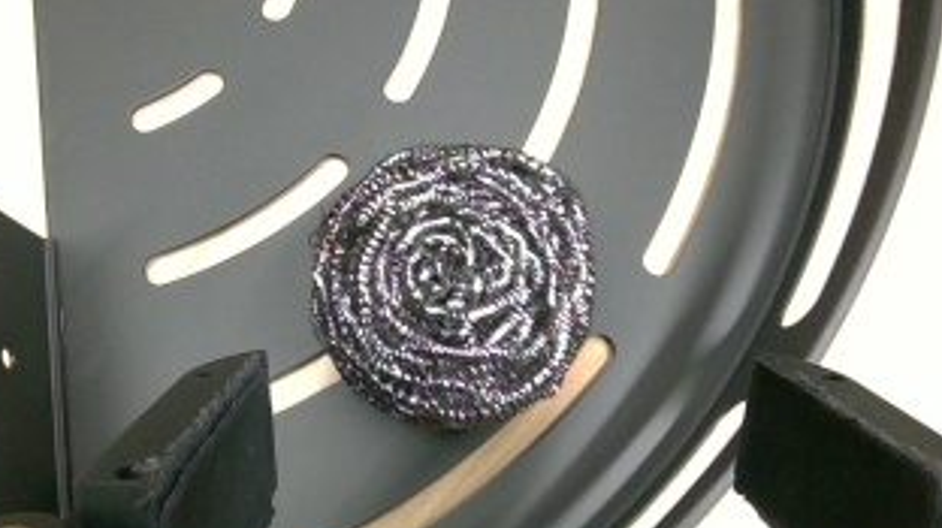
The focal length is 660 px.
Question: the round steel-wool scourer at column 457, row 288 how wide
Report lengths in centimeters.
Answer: approx. 5.4 centimetres

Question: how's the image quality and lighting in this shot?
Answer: Brightly lit with washed-out white areas, and a bit soft and low-res, but the scene is still easy to make out.

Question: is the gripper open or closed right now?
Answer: Open, jaws spread apart

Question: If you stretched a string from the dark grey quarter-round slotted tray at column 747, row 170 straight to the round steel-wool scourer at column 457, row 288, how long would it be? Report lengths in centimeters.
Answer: approx. 10.0 centimetres

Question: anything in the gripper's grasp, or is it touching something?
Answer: Nothing held between the jaws

